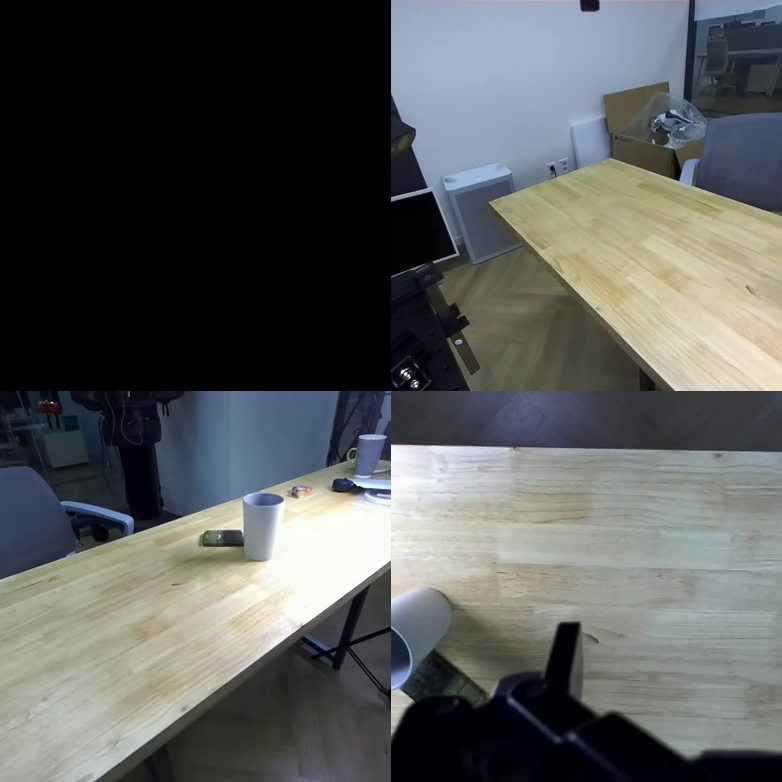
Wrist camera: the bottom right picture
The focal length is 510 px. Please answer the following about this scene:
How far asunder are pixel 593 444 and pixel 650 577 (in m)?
0.725

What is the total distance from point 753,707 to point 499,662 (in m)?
0.336

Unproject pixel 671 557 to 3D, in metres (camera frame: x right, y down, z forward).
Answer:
(0.102, -0.035, 0.605)

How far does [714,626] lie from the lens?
2.046 ft

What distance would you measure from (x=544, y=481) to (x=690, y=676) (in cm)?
30.5

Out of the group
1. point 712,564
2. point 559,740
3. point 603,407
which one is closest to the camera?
point 559,740

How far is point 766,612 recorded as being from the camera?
0.608 metres

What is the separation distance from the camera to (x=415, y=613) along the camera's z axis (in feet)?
1.918

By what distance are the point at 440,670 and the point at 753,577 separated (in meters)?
0.417

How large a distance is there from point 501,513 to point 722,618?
11.73 inches

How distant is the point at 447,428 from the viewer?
1.298 m

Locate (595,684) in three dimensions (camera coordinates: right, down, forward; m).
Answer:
(0.012, 0.129, 0.670)

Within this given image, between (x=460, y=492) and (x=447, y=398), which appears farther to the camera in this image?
(x=447, y=398)

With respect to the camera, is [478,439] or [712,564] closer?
[712,564]

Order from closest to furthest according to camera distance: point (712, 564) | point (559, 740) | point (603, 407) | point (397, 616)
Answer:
point (559, 740), point (397, 616), point (712, 564), point (603, 407)

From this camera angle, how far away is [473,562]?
64.0 cm

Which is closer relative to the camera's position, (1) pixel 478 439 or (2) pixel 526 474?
(2) pixel 526 474

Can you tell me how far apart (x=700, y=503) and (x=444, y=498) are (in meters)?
0.304

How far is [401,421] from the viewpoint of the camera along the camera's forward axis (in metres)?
1.307

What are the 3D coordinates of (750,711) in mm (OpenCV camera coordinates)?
(215, 163, 652)

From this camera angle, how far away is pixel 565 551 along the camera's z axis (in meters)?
0.622

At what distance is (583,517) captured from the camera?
0.607 meters

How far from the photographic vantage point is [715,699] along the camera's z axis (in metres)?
0.654
